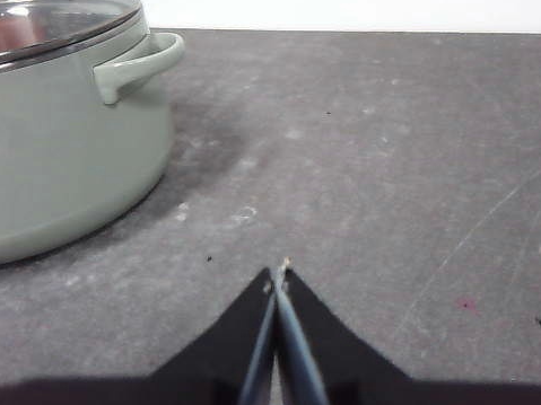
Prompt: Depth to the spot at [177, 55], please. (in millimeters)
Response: Somewhere near 326 mm.

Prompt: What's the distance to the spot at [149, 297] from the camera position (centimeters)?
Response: Close to 31.2 cm.

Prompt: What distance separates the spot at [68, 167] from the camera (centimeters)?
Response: The camera is 31.1 cm from the spot at [68, 167].

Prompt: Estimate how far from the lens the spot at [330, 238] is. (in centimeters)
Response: Maybe 34.5 cm.

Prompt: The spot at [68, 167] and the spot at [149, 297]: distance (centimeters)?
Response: Straight line: 9.3 cm.

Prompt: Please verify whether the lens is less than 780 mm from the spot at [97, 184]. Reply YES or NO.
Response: YES.

